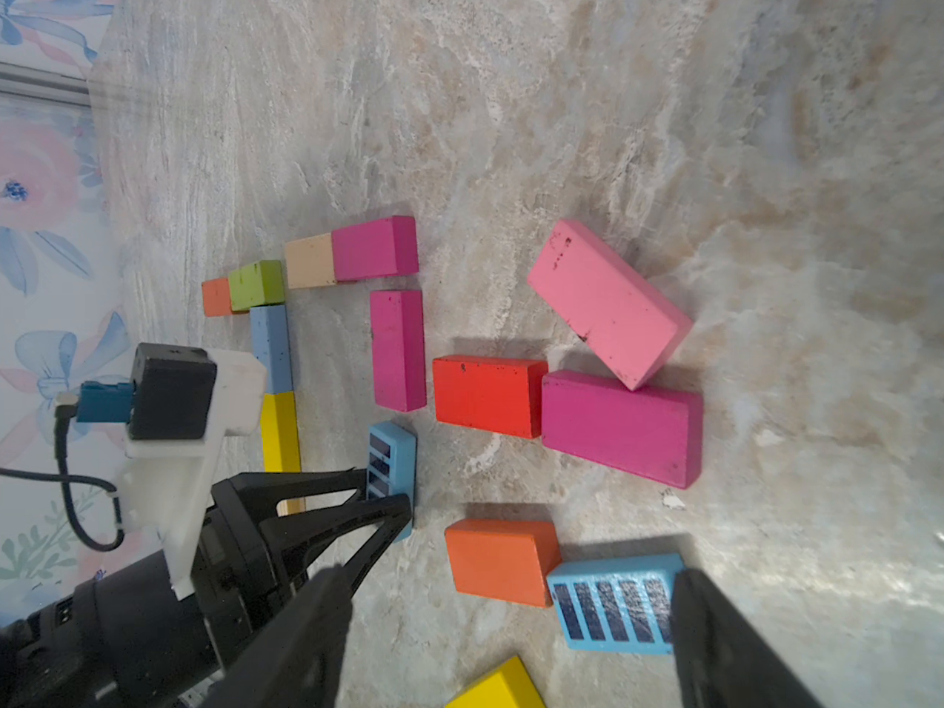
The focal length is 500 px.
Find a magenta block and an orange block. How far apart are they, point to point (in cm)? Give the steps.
Magenta block: at (635, 432), depth: about 18.1 cm
Orange block: at (502, 552), depth: about 23.0 cm
Gap in the image plane: about 8.0 cm
Depth gap = 23.0 - 18.1 = 4.9 cm
Straight-line distance = sqrt(gap in the image plane^2 + depth gap^2) = sqrt(8.0^2 + 4.9^2) = 9.4 cm
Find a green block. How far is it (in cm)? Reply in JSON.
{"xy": [255, 284], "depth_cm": 36.9}
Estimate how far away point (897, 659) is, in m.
0.149
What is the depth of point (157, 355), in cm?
19.8
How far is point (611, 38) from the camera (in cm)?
19.0
